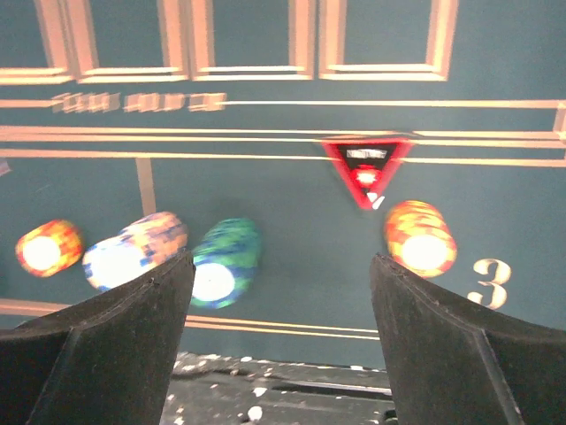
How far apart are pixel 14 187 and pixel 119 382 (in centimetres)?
29.8

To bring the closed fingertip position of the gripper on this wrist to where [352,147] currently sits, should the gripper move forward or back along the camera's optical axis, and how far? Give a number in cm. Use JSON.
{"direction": "forward", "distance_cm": 9.9}

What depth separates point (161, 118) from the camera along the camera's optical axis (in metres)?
0.27

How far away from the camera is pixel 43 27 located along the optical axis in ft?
0.83

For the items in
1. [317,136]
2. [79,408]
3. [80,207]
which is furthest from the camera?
[80,207]

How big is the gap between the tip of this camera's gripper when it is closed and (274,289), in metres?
0.16

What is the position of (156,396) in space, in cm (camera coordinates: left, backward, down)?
(4.0, -10.8, 5.6)

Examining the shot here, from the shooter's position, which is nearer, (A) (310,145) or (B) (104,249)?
(B) (104,249)

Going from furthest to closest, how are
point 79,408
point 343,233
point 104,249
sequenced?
point 343,233
point 104,249
point 79,408

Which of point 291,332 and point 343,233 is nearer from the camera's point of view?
point 343,233

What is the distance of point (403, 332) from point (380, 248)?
177mm

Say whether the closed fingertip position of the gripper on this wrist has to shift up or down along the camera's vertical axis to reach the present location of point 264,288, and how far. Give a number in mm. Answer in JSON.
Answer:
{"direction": "down", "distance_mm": 43}

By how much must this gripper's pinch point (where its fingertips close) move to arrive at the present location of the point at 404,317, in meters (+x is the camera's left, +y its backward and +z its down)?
(-0.039, 0.042, 0.012)

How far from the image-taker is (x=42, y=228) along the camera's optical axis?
295 millimetres

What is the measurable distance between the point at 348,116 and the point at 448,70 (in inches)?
2.86

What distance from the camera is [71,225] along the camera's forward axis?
12.04 inches

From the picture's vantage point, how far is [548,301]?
27.6 centimetres

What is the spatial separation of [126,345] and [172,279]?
0.122 ft

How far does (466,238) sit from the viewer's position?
268 millimetres

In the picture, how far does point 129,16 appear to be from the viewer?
9.63 inches

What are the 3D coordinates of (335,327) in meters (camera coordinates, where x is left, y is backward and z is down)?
(-0.046, -0.308, 0.099)

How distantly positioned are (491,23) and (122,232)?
0.29 metres

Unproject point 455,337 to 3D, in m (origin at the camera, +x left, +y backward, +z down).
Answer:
(-0.038, -0.075, 0.027)

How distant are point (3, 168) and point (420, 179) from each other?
345 mm

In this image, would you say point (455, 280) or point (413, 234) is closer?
point (413, 234)

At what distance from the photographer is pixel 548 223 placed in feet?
0.84

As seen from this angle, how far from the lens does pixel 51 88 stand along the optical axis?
0.879ft
